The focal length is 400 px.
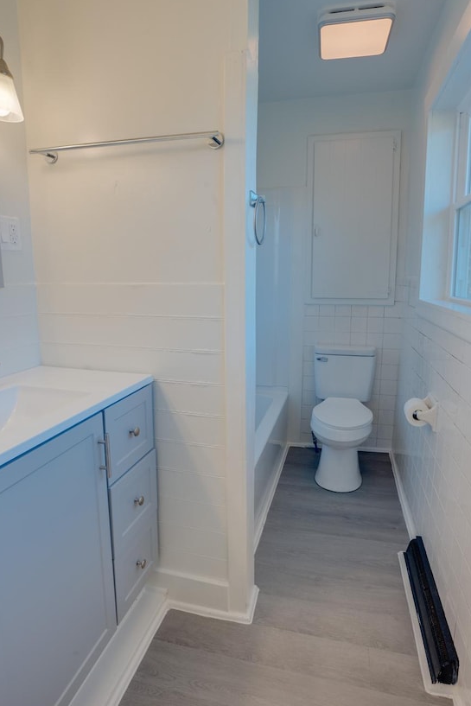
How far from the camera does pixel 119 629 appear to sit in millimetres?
1464

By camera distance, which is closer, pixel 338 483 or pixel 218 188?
pixel 218 188

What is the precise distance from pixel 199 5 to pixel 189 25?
0.21 ft

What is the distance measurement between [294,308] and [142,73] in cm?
185

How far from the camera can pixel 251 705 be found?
128 cm

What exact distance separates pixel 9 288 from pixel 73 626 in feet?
3.73

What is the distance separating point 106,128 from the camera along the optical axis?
55.5 inches

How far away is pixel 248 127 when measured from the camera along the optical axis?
1.29 metres

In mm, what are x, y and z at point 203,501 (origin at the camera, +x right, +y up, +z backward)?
(-122, -567, -1549)

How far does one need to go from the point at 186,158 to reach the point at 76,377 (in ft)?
2.88

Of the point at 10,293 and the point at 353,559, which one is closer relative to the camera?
the point at 10,293

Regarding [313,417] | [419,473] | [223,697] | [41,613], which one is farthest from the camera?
[313,417]

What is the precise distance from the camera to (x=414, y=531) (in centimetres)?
202

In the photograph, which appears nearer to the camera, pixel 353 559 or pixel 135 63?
pixel 135 63

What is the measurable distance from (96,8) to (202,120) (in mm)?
560

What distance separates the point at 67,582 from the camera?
3.61ft

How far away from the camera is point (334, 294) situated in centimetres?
283

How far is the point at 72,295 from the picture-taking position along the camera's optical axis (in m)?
1.58

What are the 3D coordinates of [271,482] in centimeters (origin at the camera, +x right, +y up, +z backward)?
(23, -80, -249)

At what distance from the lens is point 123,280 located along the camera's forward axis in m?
1.50

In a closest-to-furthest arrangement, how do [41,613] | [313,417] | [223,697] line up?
[41,613]
[223,697]
[313,417]

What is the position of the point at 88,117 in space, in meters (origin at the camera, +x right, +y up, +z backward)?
(-0.53, 0.86, -1.42)

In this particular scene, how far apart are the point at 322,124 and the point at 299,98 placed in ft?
0.77
